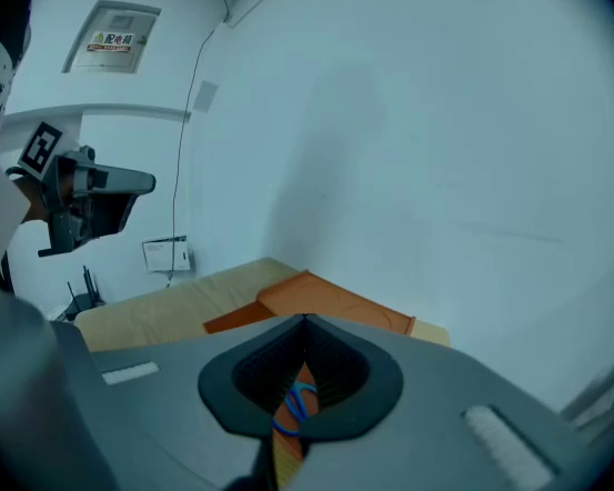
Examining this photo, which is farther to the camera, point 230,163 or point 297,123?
point 230,163

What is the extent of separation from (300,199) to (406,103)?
0.358m

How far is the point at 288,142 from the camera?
45.9 cm

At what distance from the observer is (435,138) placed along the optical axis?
0.237 m

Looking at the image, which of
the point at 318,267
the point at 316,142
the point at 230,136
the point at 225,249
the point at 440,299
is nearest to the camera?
the point at 440,299

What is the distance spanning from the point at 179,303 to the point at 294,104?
2.071ft

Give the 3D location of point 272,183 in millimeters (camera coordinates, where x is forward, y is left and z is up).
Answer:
(534, 117, 208)

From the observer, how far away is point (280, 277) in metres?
0.496

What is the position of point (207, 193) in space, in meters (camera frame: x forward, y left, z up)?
(0.891, 0.608, 0.307)

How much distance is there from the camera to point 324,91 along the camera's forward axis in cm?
34.5

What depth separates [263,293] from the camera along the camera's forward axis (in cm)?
29.1

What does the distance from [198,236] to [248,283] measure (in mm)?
846

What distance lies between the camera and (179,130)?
721 mm

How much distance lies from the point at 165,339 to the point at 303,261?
0.395 metres

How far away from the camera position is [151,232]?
808mm

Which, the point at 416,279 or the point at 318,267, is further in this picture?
the point at 318,267

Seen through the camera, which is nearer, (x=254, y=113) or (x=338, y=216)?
(x=338, y=216)

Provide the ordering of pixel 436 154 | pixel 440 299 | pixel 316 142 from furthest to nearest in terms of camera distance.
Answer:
pixel 316 142 → pixel 440 299 → pixel 436 154

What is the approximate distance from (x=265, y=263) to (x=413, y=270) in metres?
0.444

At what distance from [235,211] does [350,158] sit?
55.9cm

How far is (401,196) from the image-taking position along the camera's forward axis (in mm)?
308

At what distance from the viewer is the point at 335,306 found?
0.940 feet

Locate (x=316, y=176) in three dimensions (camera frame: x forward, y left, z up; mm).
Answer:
(424, -27, 186)
